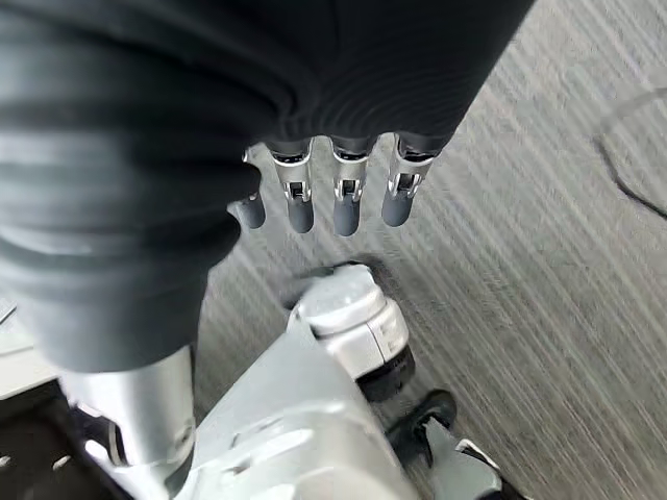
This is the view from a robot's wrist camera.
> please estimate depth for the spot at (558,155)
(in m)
0.601m
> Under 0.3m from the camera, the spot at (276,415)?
yep
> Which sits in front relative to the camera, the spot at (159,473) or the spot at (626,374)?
the spot at (159,473)
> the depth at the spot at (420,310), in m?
0.641m
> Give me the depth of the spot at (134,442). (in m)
0.076m
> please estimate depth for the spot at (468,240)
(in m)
0.623m
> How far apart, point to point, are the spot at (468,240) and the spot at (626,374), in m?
0.410m
